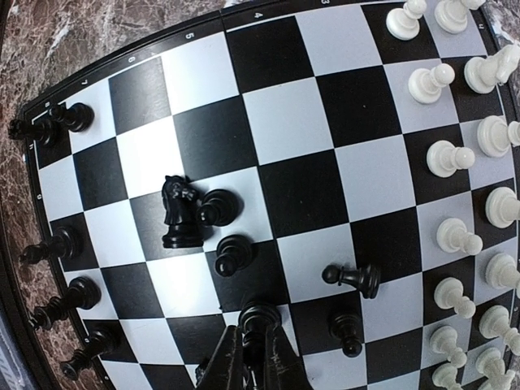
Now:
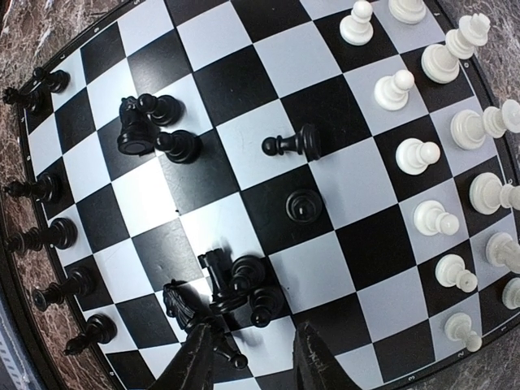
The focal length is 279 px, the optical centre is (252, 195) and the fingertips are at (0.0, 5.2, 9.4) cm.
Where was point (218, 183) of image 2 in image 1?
[269, 292]
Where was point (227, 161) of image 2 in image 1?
[283, 275]
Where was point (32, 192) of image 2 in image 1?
[51, 253]
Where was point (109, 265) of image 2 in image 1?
[137, 334]
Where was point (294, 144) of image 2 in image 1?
[358, 281]
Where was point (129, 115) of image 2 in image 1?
[178, 210]
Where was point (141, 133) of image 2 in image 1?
[192, 238]
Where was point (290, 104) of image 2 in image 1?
[359, 231]
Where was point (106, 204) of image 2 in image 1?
[139, 281]
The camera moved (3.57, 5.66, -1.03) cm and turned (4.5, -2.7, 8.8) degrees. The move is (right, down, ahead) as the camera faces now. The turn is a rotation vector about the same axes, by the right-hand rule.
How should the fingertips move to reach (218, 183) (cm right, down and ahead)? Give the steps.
Match in image 1: (269, 292)
Lens distortion: small
With the camera's turn undone = (269, 292) rotated by (-4.5, 2.7, -8.8) degrees = (300, 313)
Parallax in y = 313 - 183 = 130 px
Pixels from centre = 313 - 195 = 118 px
Depth = (focal length * move down - pixels from centre * move ahead) / parallax = (279 * 5.66 - 118 * (-1.03)) / 130 = (1579.14 - (-121.54)) / 130 = 1700.68 / 130 = 13.1 cm
Right of the camera = (x - centre x) * depth / focal length = (218 - 252) * 13.1 / 279 = -1.6 cm
Down from the camera = (y - centre y) * depth / focal length = (183 - 195) * 13.1 / 279 = -0.6 cm
From the fingertips = (right, down, depth) - fingertips = (-1.6, -0.6, 13.1) - (0.0, 5.2, 9.4) = (-1.6, -5.8, 3.7) cm
Would the fingertips close on that exact spot? no
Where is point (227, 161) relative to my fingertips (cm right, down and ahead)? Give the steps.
Match in image 1: (283, 275)
Lens distortion: small
With the camera's turn undone = (283, 275) rotated by (-4.5, 2.7, -8.8) degrees = (311, 293)
Parallax in y = 293 - 161 = 132 px
Pixels from centre = 293 - 195 = 98 px
Depth = (focal length * move down - pixels from centre * move ahead) / parallax = (279 * 5.66 - 98 * (-1.03)) / 132 = (1579.14 - (-100.94)) / 132 = 1680.08 / 132 = 12.7 cm
Right of the camera = (x - centre x) * depth / focal length = (227 - 252) * 12.7 / 279 = -1.1 cm
Down from the camera = (y - centre y) * depth / focal length = (161 - 195) * 12.7 / 279 = -1.5 cm
From the fingertips = (right, down, depth) - fingertips = (-1.1, -1.5, 12.7) - (0.0, 5.2, 9.4) = (-1.1, -6.7, 3.3) cm
Would the fingertips close on that exact spot? no
